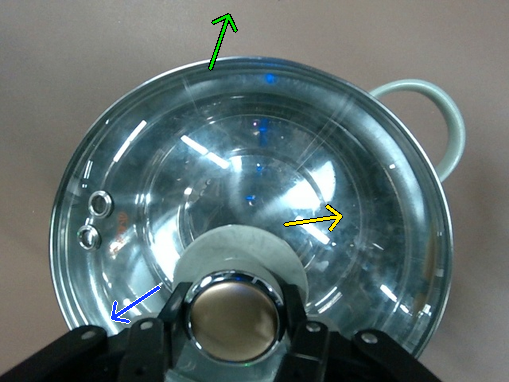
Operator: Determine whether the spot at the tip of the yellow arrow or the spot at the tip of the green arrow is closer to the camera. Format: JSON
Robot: {"value": "spot at the tip of the yellow arrow"}
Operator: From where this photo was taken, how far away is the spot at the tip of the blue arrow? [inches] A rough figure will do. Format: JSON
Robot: {"value_in": 8}
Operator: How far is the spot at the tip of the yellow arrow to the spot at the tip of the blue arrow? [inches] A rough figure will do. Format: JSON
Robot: {"value_in": 7}
